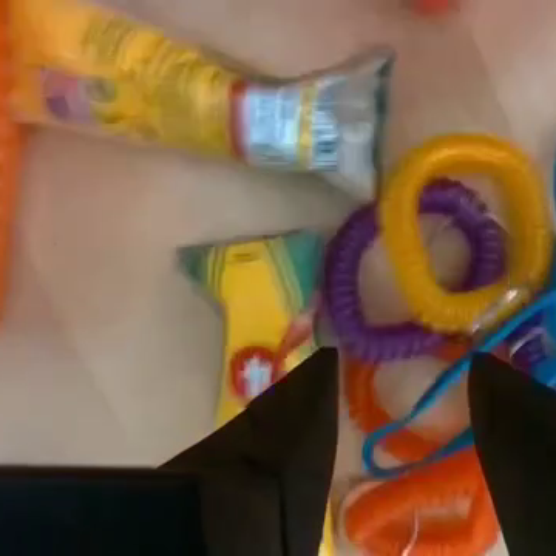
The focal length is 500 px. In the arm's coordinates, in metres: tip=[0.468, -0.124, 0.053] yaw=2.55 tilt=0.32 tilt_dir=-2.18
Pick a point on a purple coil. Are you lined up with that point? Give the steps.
Purple coil: pixel (380, 286)
Spot straight below the gripper: (384, 339)
Gap right in the image ≈ -0.001 m
Gap up in the image ≈ 0.017 m
Image right, in the arm's axes = (cos(yaw), sin(yaw)) = (cos(2.55), sin(2.55)) = (-0.830, 0.558)
Image up, in the arm's axes = (-sin(yaw), cos(yaw)) = (-0.558, -0.830)
Move = gap right × image right + gap up × image up = -0.001 × (-0.830, 0.558) + 0.017 × (-0.558, -0.830) = (-0.009, -0.015) m
Goal = tip + move = (0.468, -0.124) + (-0.009, -0.015) = (0.459, -0.139) m
Length of the move = √((-0.009)² + (-0.015)²) = 0.017 m
Lined up (within 0.02 m)? 0.017 < 0.02, so yes
